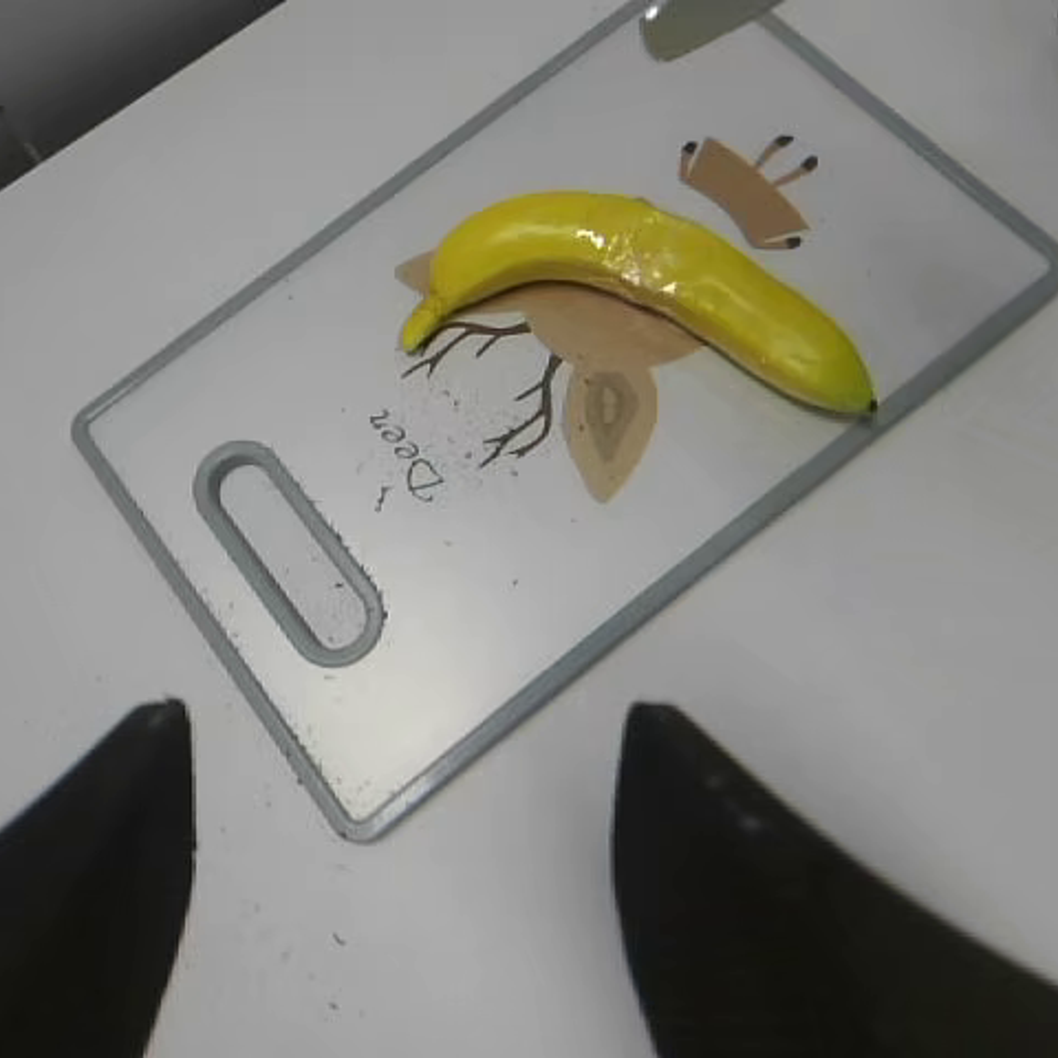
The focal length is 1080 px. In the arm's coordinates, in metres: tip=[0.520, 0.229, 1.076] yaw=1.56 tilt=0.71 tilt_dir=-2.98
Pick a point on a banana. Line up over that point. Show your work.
Banana: pixel (613, 243)
Going straight down, the gripper lands at: (509, 850)
Gap right in the picture ~ 0.051 m
Gap up in the picture ~ 0.230 m
Picture right, in the arm's axes = (cos(yaw), sin(yaw)) = (cos(1.56), sin(1.56)) = (0.011, 1.000)
Picture up, in the arm's axes = (-sin(yaw), cos(yaw)) = (-1.000, 0.011)
Move = gap right * picture right + gap up * picture up = 0.051 * (0.011, 1.000) + 0.230 * (-1.000, 0.011) = (-0.229, 0.054) m
New position = tip + move = (0.520, 0.229) + (-0.229, 0.054) = (0.291, 0.283) m
Distance to move = sqrt((-0.229)**2 + 0.054**2) = 0.235 m
Lined up before the move (within 0.02 m)? 0.235 >= 0.02, so no
